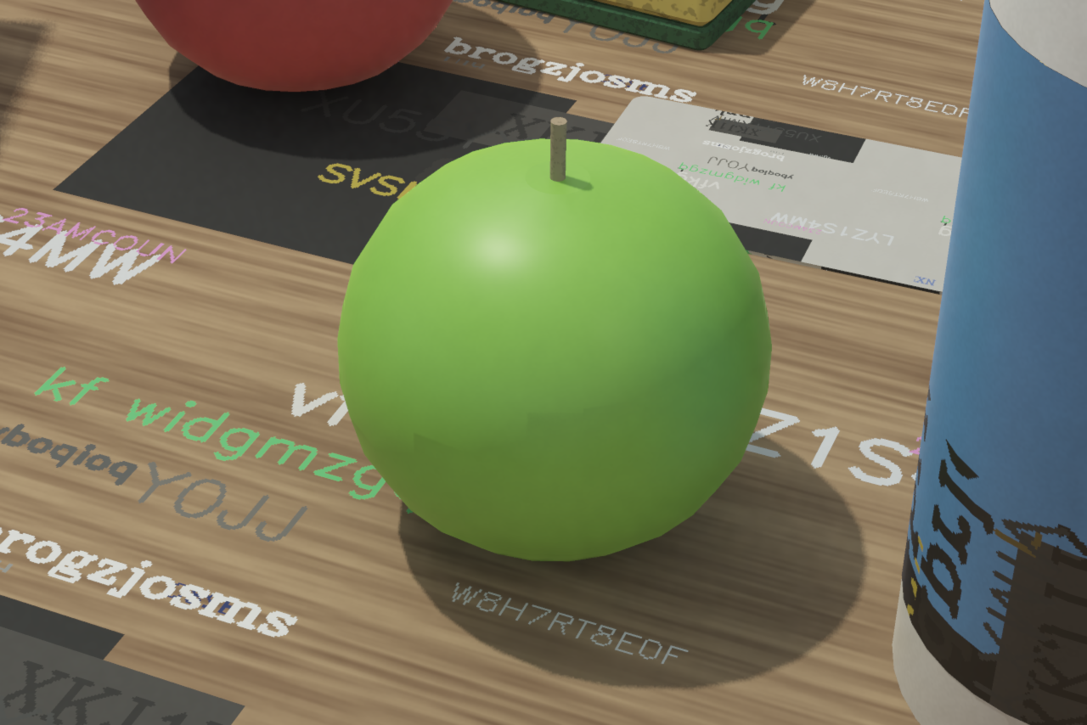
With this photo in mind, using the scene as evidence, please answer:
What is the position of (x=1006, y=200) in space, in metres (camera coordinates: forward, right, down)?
(0.282, 0.060, -0.021)

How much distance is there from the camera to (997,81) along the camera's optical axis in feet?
0.916

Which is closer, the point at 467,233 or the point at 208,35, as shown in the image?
the point at 467,233

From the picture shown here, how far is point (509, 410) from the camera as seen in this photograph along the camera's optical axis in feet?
1.078

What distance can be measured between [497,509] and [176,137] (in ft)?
0.585

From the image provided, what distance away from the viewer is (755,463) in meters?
0.391

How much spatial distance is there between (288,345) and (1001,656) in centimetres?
16.2

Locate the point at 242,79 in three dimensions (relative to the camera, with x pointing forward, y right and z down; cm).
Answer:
(48.2, -6.7, -6.3)

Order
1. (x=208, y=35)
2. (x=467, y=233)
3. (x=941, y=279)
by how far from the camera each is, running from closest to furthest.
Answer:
(x=467, y=233) < (x=941, y=279) < (x=208, y=35)

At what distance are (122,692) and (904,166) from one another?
0.219 m

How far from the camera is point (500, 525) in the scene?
342 mm

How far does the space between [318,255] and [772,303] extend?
93 millimetres

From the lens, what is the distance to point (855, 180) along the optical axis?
1.544 feet

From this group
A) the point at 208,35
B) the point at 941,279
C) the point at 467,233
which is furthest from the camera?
the point at 208,35

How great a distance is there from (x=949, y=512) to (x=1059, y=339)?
0.042 meters

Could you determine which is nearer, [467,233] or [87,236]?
[467,233]

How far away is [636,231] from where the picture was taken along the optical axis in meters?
0.336

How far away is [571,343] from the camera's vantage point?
32.7 centimetres

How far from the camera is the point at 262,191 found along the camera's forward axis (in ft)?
1.527

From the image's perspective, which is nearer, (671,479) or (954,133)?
(671,479)

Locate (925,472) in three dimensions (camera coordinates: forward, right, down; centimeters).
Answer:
(32.3, 5.7, 1.6)

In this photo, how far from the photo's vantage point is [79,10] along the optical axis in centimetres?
53.3

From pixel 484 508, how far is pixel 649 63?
201 mm
